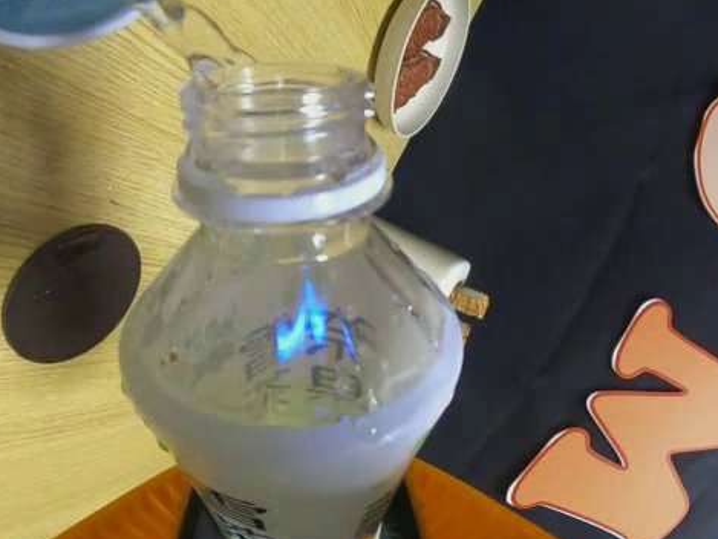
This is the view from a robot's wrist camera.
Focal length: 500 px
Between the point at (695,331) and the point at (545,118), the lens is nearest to the point at (695,331).
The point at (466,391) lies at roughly 24.6 in from the camera.
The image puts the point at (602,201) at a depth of 24.4 in.
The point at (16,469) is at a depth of 11.0 in.
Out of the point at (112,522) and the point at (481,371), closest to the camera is the point at (112,522).
